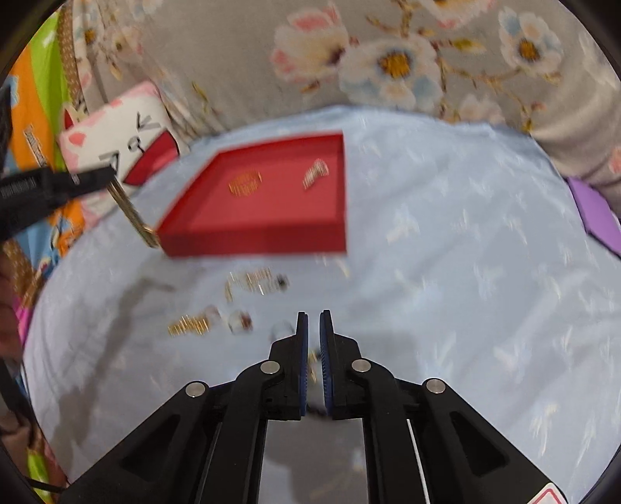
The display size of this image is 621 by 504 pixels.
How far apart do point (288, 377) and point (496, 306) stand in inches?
8.42

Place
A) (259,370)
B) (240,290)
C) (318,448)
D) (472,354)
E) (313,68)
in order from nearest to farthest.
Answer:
(259,370)
(318,448)
(472,354)
(240,290)
(313,68)

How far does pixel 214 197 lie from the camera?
383mm

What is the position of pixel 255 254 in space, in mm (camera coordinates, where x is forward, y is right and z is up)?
(267, -64, 7)

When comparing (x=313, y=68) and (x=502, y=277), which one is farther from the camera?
(x=313, y=68)

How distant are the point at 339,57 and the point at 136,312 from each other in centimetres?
57.1

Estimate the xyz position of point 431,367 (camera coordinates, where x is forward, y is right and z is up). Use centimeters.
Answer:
(16.1, 9.5, -8.5)

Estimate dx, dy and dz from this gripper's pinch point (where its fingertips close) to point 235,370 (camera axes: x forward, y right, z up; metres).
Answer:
(0.057, -0.068, -0.058)

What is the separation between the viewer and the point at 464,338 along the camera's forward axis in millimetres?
169

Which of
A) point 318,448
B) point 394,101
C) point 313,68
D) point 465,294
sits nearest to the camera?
point 318,448

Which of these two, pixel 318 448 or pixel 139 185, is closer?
pixel 318 448

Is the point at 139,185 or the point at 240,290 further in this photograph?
the point at 139,185

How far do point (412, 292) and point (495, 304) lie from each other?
0.297ft

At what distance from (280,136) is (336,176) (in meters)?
0.203

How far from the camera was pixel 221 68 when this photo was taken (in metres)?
0.405

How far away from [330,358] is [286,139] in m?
0.400

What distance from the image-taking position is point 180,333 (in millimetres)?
216

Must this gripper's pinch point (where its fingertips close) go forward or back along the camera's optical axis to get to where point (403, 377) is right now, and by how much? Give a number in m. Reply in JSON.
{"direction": "forward", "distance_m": 0.032}

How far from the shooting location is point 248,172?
420mm

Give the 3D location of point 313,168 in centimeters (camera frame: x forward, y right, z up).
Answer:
(35.8, 0.3, 14.4)

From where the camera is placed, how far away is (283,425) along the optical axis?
15.0 cm

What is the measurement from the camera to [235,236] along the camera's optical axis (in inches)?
9.74

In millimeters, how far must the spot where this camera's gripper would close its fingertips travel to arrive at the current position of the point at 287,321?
89

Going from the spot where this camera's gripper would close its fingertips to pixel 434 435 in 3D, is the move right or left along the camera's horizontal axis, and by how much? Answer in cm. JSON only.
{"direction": "right", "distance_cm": 3.3}

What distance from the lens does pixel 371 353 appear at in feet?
0.590

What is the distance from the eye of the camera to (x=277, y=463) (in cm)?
12.9

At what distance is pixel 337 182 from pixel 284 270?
0.562 ft
